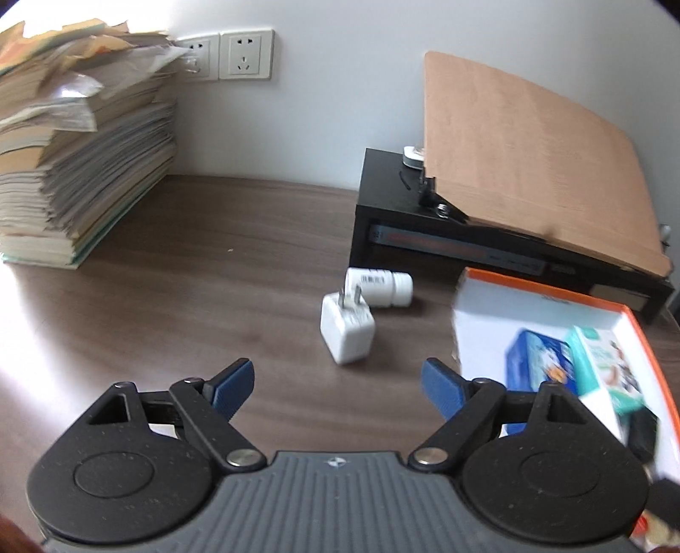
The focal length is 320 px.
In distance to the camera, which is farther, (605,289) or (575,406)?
(605,289)

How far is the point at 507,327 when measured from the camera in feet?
0.897

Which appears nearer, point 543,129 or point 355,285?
point 355,285

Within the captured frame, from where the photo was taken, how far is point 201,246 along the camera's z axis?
0.323 metres

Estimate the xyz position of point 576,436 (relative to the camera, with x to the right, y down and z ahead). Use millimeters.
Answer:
(59, 36, 56)

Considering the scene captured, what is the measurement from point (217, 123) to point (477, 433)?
0.519 metres

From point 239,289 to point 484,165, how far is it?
268mm

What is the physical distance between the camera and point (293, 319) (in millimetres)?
262

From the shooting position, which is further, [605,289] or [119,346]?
[605,289]

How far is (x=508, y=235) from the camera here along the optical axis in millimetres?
260

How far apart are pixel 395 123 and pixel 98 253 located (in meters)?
0.429

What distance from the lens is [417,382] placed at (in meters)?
0.227

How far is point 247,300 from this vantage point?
272 mm

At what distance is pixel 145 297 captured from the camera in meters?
0.259

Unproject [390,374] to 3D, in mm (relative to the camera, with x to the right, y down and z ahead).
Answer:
(38, 62, 231)

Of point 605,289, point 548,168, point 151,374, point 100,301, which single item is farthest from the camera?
point 605,289

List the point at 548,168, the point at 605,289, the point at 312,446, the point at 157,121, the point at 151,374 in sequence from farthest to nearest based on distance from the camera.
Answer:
the point at 157,121 > the point at 605,289 > the point at 548,168 > the point at 151,374 > the point at 312,446

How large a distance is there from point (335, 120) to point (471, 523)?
46.9cm

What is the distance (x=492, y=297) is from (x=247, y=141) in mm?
410

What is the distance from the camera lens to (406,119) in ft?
1.302

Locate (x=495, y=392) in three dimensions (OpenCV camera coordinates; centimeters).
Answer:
(5.0, 3.2, 8.8)

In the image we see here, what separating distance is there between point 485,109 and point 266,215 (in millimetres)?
301

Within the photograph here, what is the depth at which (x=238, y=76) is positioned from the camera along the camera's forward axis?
1.220ft
